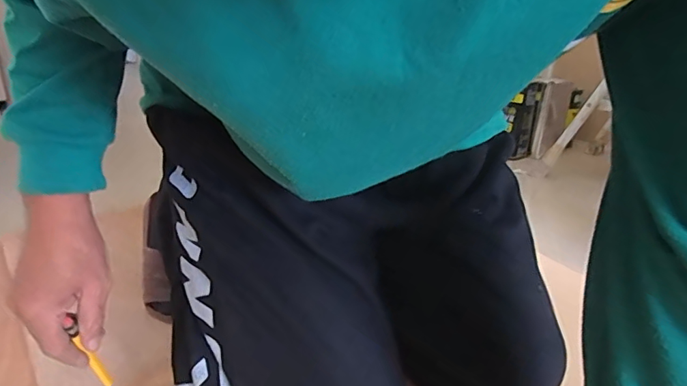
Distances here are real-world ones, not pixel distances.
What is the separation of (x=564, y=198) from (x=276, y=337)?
1306 millimetres

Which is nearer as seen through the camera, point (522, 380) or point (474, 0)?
point (474, 0)

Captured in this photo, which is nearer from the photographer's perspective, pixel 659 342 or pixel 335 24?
pixel 335 24

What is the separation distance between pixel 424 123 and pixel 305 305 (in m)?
0.184

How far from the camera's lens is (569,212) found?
1.424 metres

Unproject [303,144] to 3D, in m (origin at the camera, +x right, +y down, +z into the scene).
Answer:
(-0.020, -0.025, 0.239)

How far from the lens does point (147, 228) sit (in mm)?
685

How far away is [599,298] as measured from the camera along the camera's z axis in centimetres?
28.8

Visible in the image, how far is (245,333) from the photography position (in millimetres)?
368

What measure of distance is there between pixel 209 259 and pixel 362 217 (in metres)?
0.133

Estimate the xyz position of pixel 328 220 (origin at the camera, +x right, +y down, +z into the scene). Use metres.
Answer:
(-0.013, 0.022, 0.385)

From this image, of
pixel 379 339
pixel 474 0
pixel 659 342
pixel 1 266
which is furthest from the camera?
pixel 1 266

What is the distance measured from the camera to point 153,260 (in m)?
0.636

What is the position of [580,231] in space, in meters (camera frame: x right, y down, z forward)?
(0.668, 0.108, 1.371)

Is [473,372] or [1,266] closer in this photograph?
[473,372]

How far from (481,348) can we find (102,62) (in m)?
0.416

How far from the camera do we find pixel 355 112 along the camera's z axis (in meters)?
0.222

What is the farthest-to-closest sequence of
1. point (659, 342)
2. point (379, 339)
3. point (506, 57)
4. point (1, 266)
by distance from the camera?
1. point (1, 266)
2. point (379, 339)
3. point (659, 342)
4. point (506, 57)

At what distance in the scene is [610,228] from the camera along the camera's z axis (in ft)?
0.952

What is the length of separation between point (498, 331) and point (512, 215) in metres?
0.110

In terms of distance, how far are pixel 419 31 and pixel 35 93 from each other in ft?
1.018

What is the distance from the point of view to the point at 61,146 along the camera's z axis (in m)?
0.375

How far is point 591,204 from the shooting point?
4.557 feet
